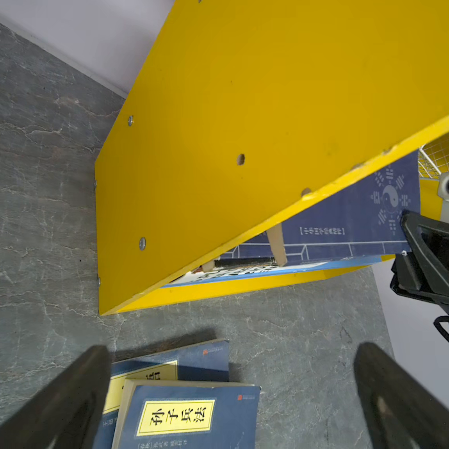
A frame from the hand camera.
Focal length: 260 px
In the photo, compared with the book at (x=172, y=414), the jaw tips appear higher.
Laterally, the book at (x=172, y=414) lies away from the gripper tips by 5.9 centimetres left.
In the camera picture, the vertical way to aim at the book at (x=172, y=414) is down.
